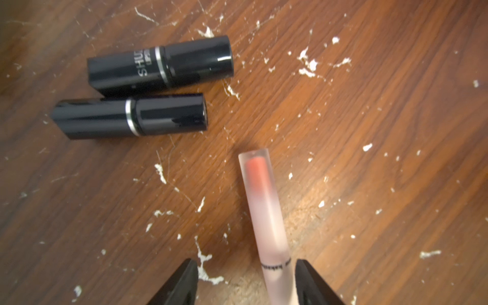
the frosted beige-pink lipstick at pixel (267, 219) L-R distance from jaws - right: 1.3 cm
Gripper-view vertical move to the frosted beige-pink lipstick at pixel (267, 219) - up
the frosted beige-pink lipstick at pixel (267, 219) along-axis distance ahead of gripper - 1.3 cm
